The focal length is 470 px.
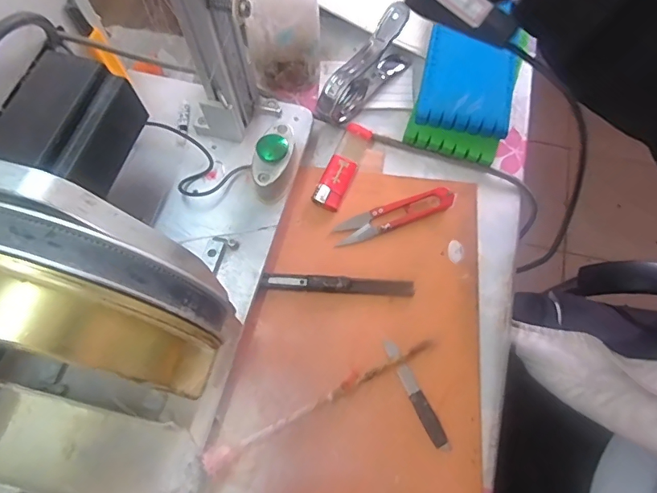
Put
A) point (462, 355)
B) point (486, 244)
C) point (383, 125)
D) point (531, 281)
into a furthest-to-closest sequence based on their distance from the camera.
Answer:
point (531, 281) > point (383, 125) > point (486, 244) > point (462, 355)

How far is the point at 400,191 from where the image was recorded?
391 millimetres

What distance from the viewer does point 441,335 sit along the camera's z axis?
0.341m

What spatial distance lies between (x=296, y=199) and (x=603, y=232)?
92.4 centimetres

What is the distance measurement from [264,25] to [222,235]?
0.565 ft

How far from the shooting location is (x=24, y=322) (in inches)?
6.20

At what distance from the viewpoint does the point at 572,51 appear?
0.287 meters

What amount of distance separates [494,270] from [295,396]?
0.594 ft

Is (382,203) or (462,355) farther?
(382,203)

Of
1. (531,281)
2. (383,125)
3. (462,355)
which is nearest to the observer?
(462,355)

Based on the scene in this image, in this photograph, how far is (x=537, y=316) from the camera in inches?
17.35

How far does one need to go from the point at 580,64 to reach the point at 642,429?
0.730ft

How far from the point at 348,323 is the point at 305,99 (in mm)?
222

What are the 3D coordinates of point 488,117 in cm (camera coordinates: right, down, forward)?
(13.9, -11.2, 39.4)

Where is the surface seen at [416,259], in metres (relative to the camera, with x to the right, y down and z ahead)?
(0.071, 0.010, 0.367)

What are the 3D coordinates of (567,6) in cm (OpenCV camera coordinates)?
(14.2, -14.3, 26.7)

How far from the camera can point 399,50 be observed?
0.453 meters

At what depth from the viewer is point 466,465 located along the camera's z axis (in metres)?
0.307

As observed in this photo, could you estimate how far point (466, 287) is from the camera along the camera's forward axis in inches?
14.06

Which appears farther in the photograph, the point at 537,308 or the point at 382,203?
the point at 537,308

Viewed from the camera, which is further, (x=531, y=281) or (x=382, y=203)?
(x=531, y=281)

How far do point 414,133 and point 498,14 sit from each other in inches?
5.52

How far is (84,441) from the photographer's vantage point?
30.7 cm
